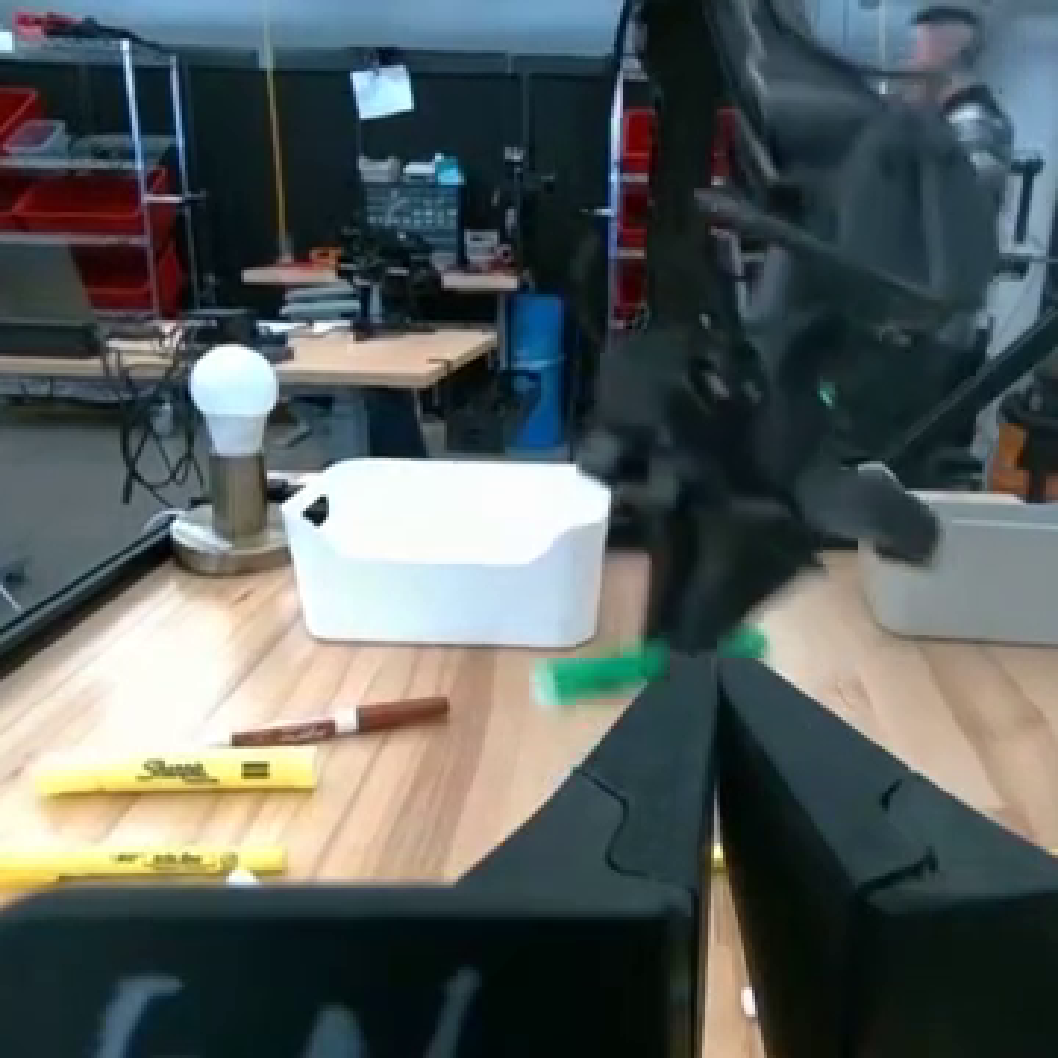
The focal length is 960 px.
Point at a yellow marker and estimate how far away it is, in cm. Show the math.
Position in the image: (221, 768)
Edges: (39, 775), (315, 768)
Apparent span = √((315 − 39)² + (775 − 768)²) = 276 px
Physical span ≈ 12.8 cm
Depth = focal length × physical span ÷ apparent span = 960 × 12.8 ÷ 276 = 44.5 cm
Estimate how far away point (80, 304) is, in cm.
201.0
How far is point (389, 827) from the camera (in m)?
0.411
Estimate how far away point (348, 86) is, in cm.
390.6
